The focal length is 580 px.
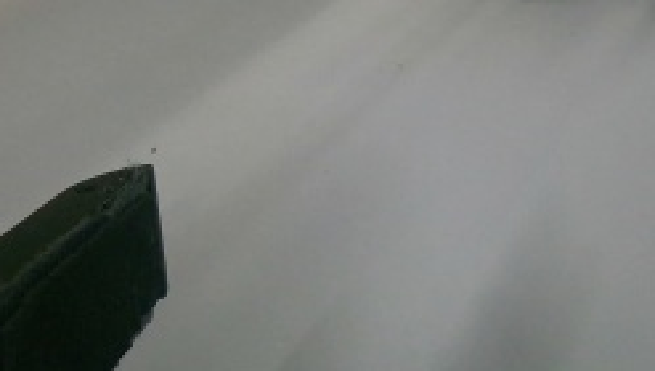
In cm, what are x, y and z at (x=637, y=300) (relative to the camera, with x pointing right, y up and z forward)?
(8.3, -3.1, 14.7)

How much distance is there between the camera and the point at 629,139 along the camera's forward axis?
0.180 meters

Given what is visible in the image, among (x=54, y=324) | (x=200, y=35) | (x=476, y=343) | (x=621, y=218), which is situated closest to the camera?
(x=54, y=324)

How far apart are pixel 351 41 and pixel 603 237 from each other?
0.104 m

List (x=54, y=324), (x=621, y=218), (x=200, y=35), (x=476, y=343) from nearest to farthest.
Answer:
1. (x=54, y=324)
2. (x=476, y=343)
3. (x=621, y=218)
4. (x=200, y=35)

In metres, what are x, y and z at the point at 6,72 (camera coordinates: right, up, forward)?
(-0.096, 0.035, 0.183)

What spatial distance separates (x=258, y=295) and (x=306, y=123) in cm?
5.7

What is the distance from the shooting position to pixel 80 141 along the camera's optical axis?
169 mm

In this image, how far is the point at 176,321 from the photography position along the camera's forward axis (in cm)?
14.0

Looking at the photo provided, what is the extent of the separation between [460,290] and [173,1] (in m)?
0.140

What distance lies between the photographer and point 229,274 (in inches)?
5.82

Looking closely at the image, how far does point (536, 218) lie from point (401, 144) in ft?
0.149

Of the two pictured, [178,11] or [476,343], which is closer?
[476,343]

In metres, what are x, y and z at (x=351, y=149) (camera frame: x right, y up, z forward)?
(0.007, 0.011, 0.172)

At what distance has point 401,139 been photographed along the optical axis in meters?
0.175

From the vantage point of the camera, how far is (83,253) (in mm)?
73

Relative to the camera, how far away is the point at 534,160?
0.567ft

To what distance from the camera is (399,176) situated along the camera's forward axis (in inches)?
6.58

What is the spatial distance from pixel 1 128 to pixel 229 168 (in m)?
0.065

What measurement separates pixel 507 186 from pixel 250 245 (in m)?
0.076

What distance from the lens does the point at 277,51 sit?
0.194 m

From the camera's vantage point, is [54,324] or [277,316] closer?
[54,324]

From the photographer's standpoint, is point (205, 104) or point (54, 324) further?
point (205, 104)
